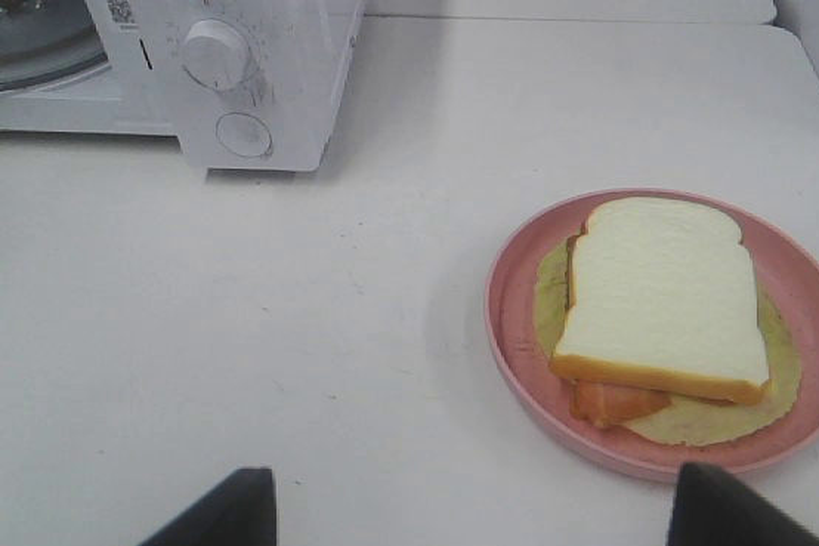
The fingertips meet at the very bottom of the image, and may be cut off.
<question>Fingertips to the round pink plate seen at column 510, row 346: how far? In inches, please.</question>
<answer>12.5 inches</answer>
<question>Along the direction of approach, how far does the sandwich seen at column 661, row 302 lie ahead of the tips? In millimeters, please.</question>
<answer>273 millimeters</answer>
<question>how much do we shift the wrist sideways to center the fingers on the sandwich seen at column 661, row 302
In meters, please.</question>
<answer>Right 0.107 meters</answer>
